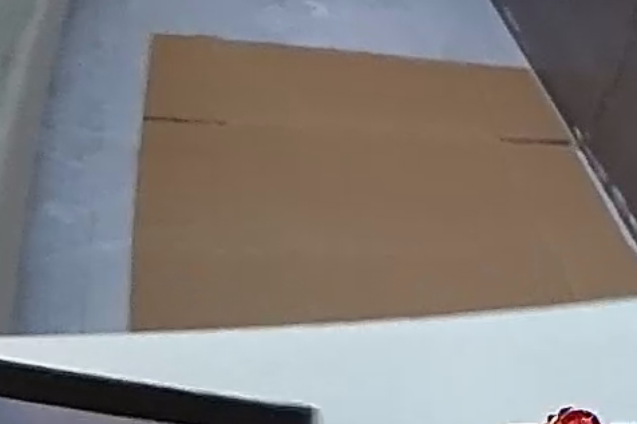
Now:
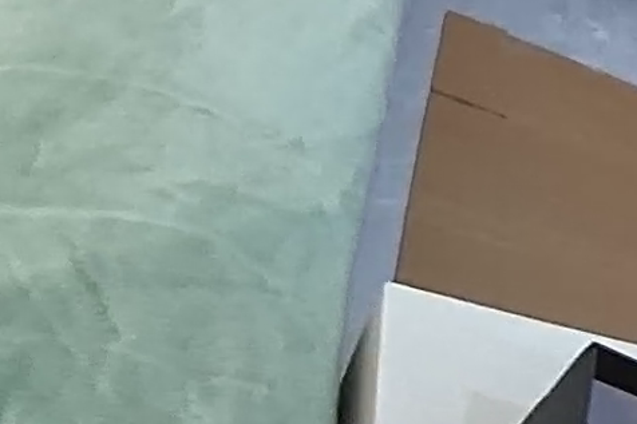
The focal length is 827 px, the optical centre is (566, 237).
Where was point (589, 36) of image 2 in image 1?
[309, 17]
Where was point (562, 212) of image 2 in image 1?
[300, 202]
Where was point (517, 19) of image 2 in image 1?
[229, 21]
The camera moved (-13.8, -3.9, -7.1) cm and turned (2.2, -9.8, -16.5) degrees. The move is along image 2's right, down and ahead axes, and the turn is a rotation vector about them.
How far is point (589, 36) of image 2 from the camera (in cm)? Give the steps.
Match in image 1: (309, 17)
Lens distortion: too large to triangulate
Depth by eye ≈ 151.1 cm
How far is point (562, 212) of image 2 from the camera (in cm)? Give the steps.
Match in image 1: (300, 202)
Lens distortion: too large to triangulate
Depth by eye ≈ 113.2 cm
